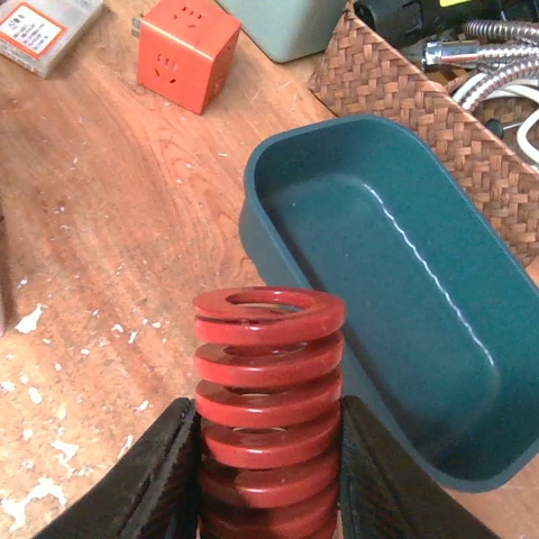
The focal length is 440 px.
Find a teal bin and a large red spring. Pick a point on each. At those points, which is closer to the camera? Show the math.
Teal bin: at (463, 359), depth ≈ 33.0 cm
Large red spring: at (267, 393), depth ≈ 7.3 cm
Compare the depths: 7.3 < 33.0
Closer: large red spring
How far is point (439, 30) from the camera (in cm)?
36.3
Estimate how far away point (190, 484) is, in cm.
8.1
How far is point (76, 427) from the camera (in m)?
0.236
